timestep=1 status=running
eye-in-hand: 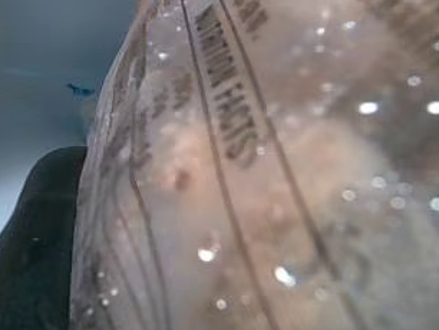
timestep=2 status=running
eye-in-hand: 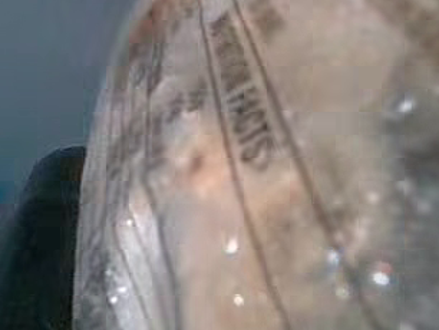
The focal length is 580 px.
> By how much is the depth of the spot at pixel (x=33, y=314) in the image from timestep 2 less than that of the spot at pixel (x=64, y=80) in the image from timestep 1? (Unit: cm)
30.0 centimeters
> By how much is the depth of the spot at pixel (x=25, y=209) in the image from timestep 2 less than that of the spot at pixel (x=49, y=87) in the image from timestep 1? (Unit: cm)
29.0 centimeters
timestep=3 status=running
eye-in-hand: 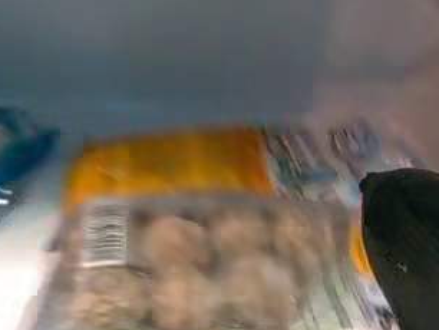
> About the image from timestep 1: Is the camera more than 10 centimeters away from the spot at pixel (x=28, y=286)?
no
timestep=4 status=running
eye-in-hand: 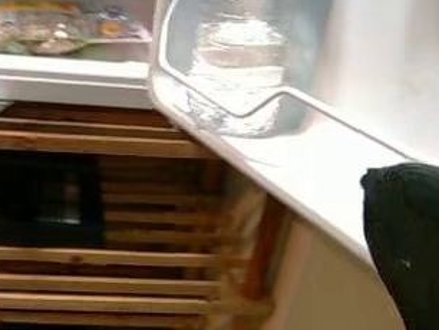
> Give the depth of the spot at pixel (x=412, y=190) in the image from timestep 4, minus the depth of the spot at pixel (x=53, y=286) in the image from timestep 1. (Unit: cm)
2.9 centimeters
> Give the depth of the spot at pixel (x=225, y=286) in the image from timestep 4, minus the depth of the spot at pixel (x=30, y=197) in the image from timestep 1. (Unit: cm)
65.3 centimeters
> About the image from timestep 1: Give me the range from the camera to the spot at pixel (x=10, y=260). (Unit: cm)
6.4 centimeters
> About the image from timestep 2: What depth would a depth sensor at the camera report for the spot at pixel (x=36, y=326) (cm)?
5.9 centimeters
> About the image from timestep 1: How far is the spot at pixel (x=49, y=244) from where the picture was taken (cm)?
6.6 centimeters
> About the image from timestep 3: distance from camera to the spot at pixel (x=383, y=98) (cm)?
33.2 centimeters
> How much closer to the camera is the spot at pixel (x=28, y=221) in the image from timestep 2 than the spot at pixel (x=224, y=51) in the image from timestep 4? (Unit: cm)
30.3 centimeters
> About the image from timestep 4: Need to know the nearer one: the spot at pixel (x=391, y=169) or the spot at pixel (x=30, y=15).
the spot at pixel (x=391, y=169)
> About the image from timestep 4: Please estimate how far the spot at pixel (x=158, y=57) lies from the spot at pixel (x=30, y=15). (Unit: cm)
23.5 centimeters
